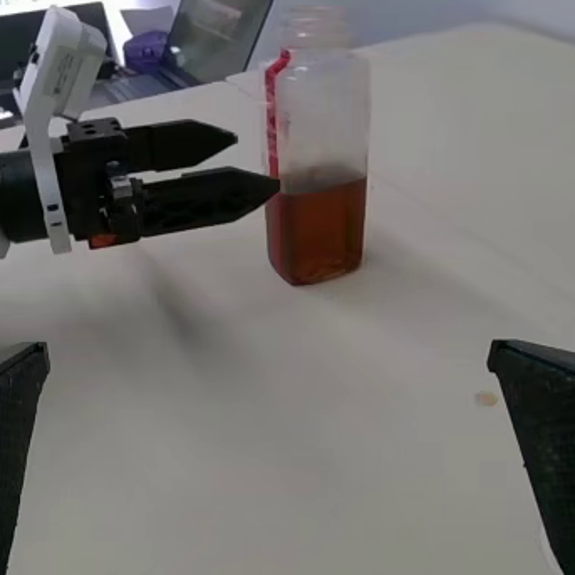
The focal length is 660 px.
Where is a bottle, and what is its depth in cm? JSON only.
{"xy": [317, 86], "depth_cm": 35.8}
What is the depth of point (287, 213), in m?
0.394
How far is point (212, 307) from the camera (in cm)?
40.8
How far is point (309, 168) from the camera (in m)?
0.376
